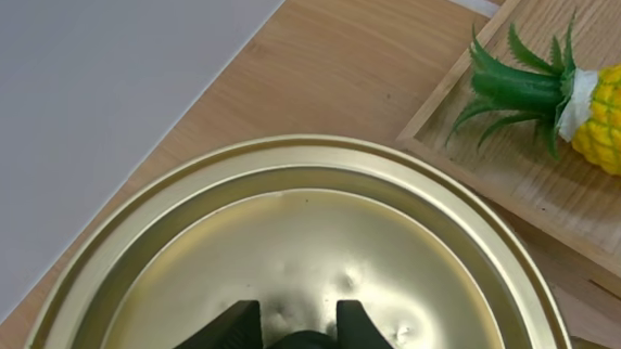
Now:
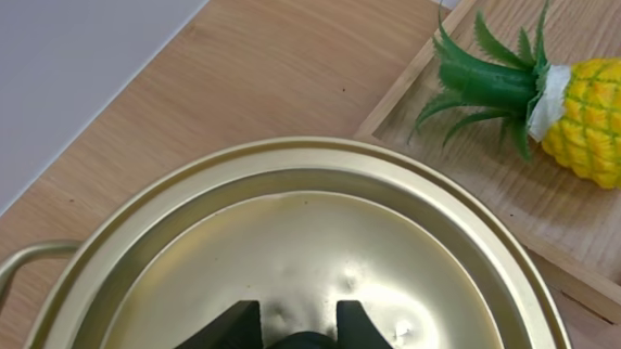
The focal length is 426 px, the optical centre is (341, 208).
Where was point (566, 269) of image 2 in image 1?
[593, 259]
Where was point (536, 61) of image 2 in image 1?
[565, 67]
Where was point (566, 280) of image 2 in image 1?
[595, 270]
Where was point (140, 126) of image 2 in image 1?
[211, 132]
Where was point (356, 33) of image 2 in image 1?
[400, 43]
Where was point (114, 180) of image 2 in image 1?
hidden
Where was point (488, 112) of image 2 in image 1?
[520, 115]
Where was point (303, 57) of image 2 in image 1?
[352, 68]
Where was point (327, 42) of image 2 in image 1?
[373, 53]
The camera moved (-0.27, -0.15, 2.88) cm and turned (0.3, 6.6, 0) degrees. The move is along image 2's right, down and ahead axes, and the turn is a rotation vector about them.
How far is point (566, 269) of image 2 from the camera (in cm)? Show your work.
Match in image 1: (593, 259)
Lens distortion: small
With the camera's turn undone = (593, 259) rotated by (-0.3, -6.6, 0) degrees = (531, 258)
Disparity in x = 531 - 566 = -35 px
Pixels from centre = 531 - 341 = 190 px
Depth = (focal length · move right - pixels from centre · move ahead) / disparity = (426 · (-0.27) - 190 · 2.88) / (-35) = (-115.02 - 547.2) / (-35) = -662.22 / (-35) = 18.9 cm
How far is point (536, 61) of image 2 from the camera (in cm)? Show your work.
Match in image 1: (565, 67)
Lens distortion: small
With the camera's turn undone = (565, 67) rotated by (-0.3, -6.6, 0) degrees = (505, 77)
Disparity in x = 505 - 536 = -31 px
Pixels from centre = 505 - 341 = 164 px
Depth = (focal length · move right - pixels from centre · move ahead) / disparity = (426 · (-0.27) - 164 · 2.88) / (-31) = (-115.02 - 472.32) / (-31) = -587.34 / (-31) = 18.9 cm
